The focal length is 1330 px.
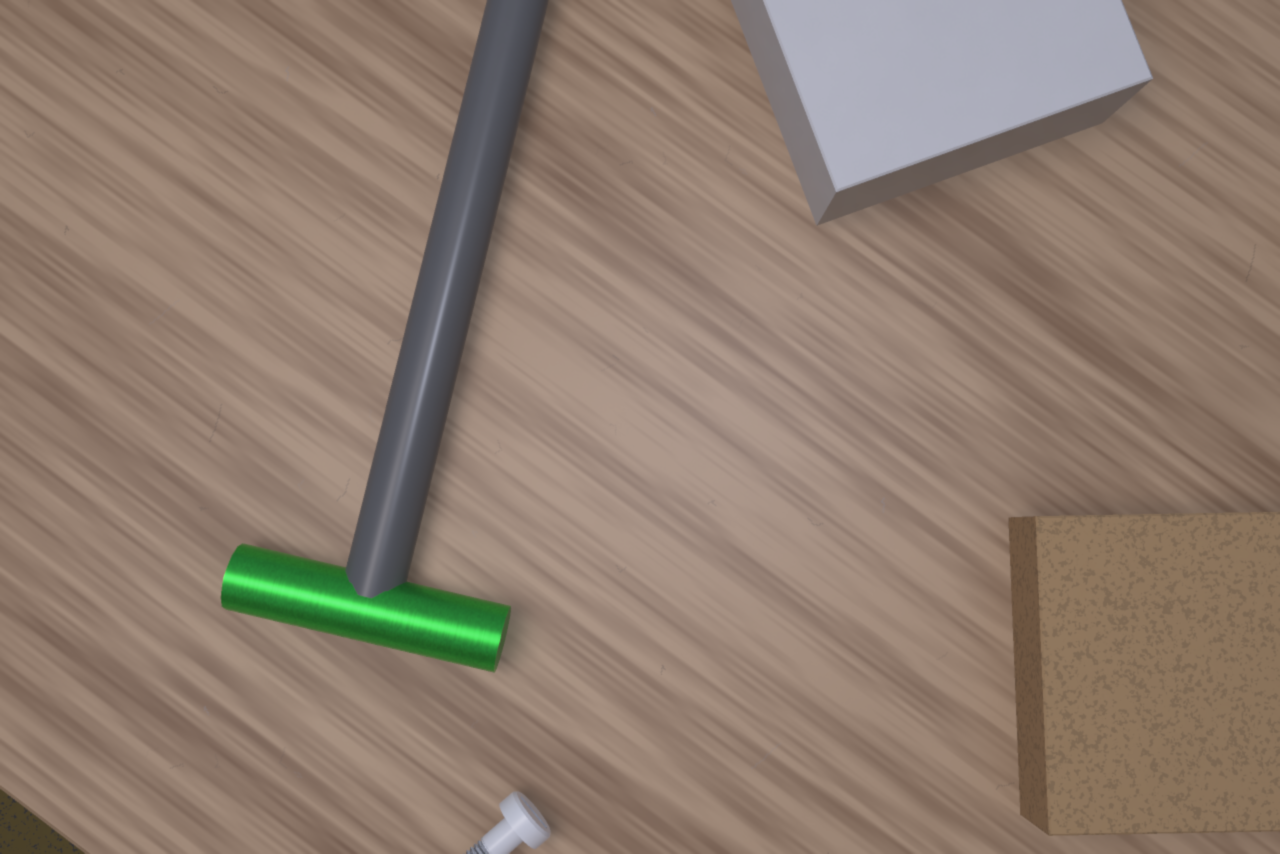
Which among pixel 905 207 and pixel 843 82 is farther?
pixel 905 207

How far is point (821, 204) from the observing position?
53.2cm

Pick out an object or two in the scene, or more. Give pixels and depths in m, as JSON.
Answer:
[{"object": "hammer", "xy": [418, 400], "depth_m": 0.524}]

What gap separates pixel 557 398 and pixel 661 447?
0.156 feet

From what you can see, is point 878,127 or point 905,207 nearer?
point 878,127

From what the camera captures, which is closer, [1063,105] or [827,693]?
[1063,105]

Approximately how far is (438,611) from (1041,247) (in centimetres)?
28.9

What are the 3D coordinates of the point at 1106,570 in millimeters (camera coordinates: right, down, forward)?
(177, 54, 506)

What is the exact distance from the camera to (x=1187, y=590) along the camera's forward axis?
0.506 meters

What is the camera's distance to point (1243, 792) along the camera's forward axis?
1.639ft

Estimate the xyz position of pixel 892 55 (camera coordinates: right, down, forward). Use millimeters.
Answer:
(95, -140, 504)

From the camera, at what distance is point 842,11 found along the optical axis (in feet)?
1.658

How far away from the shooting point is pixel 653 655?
1.777 ft

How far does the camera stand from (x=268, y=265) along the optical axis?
0.554m

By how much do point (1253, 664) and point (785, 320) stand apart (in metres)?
0.223

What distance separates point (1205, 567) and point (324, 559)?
34.6 centimetres

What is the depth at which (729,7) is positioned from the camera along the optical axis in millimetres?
563

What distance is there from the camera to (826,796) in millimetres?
537
